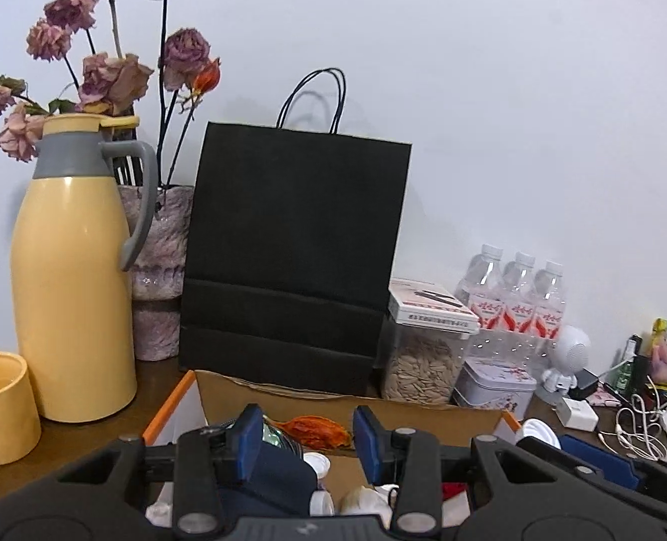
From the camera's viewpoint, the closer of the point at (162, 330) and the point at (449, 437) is the point at (449, 437).
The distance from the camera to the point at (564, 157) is 0.523 meters.
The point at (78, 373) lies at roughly 0.293 meters from the camera.
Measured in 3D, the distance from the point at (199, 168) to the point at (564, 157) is 0.563 meters.
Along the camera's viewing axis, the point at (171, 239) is 0.438 meters out.
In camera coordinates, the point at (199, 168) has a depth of 0.425 meters.
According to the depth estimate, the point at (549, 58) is 0.490 meters from the camera.
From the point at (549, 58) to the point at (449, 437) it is 0.624 meters.
